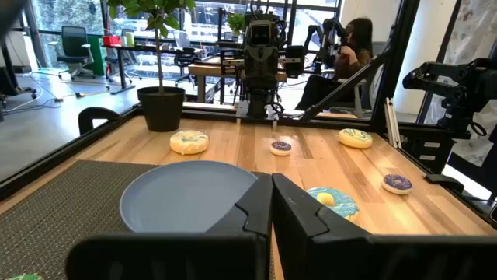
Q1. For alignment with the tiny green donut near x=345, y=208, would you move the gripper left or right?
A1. right

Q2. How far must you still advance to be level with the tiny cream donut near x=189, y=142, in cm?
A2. about 40.4 centimeters

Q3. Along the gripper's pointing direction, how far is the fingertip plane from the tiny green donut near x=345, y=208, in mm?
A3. about 198 millimeters

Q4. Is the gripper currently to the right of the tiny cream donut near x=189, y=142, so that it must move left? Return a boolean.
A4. true

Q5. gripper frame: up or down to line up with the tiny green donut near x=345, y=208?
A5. down

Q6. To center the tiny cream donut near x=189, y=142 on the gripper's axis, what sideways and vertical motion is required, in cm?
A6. left 14.2 centimeters, down 12.6 centimeters

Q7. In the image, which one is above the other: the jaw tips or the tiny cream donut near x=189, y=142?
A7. the tiny cream donut near x=189, y=142

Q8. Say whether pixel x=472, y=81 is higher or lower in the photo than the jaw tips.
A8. higher

